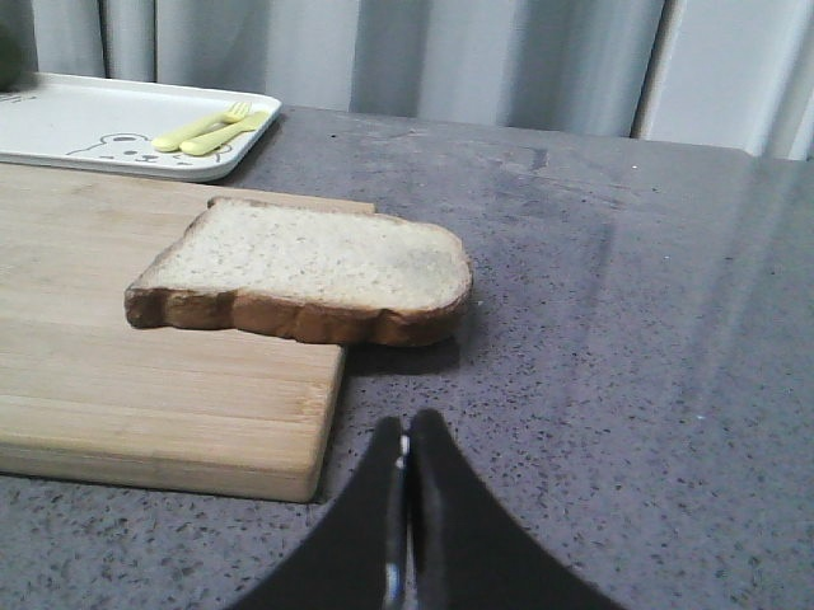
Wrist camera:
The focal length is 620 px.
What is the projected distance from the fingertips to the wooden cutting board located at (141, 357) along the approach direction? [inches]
4.5
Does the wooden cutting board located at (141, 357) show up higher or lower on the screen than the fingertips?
higher
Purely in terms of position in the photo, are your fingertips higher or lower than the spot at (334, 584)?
higher
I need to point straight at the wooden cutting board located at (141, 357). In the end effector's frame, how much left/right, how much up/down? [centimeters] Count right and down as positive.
(-10.2, 3.6)
